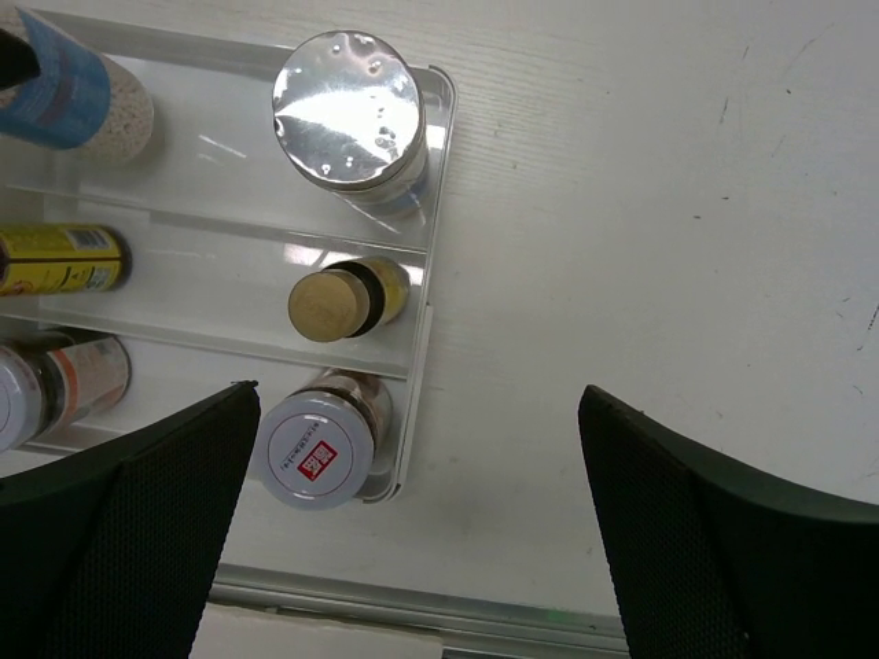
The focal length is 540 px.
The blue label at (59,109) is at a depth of 24.7 cm.
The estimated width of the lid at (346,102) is 5.5 cm.
